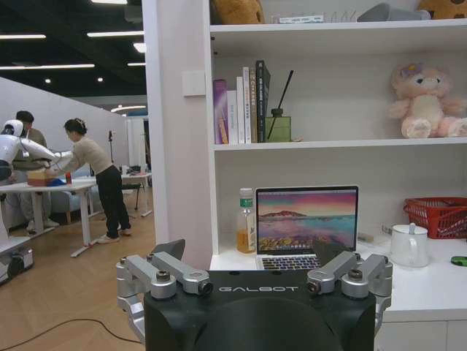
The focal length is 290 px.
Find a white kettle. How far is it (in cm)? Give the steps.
Location: (409, 243)
Endpoints: (409, 224), (409, 266)
Apparent size = 266 - 224 = 42 px
Actual size ≈ 11.3 cm
Depth = focal length · actual size / apparent size = 290 · 11.3 / 42 = 78.0 cm
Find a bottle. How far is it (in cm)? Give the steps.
Location: (245, 219)
Endpoints: (246, 188), (246, 252)
Apparent size = 252 - 188 = 64 px
Actual size ≈ 20.2 cm
Depth = focal length · actual size / apparent size = 290 · 20.2 / 64 = 91.5 cm
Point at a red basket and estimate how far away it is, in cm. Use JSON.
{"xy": [441, 215], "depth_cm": 95.3}
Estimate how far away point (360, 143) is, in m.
0.869
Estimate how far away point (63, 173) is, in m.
3.057
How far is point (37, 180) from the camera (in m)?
3.028
